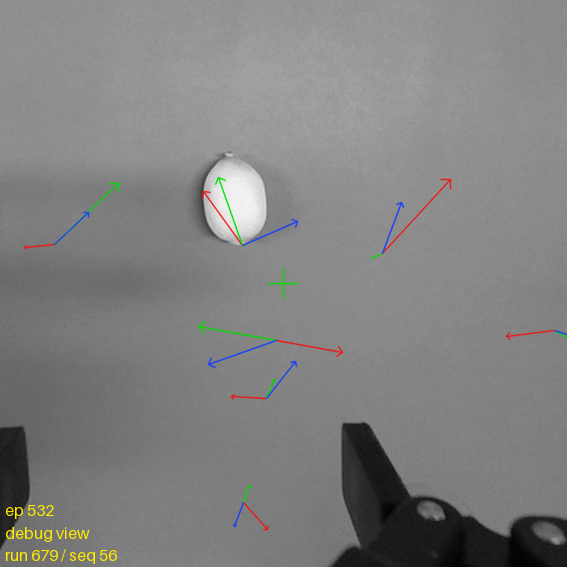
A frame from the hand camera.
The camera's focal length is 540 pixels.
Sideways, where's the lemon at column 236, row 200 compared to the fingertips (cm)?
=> Right: 2.9 cm.
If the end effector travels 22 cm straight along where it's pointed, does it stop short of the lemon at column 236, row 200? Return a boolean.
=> True
